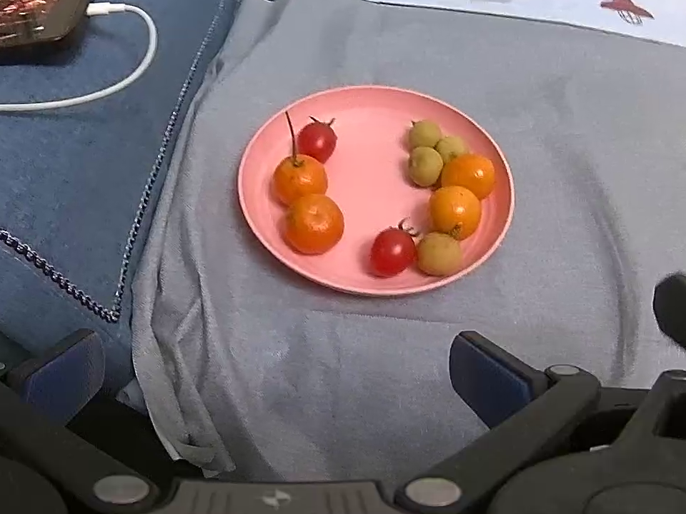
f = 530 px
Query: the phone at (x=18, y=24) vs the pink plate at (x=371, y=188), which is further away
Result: the pink plate
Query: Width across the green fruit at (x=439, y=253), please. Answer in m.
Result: roughly 0.029 meters
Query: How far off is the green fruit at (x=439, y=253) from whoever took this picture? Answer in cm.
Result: roughly 33.1 centimeters
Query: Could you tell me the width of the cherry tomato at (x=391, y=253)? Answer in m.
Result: roughly 0.031 meters
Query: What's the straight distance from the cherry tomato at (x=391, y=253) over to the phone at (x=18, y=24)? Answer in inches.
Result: roughly 10.9 inches
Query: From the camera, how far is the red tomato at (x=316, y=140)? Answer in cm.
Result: roughly 40.9 centimeters
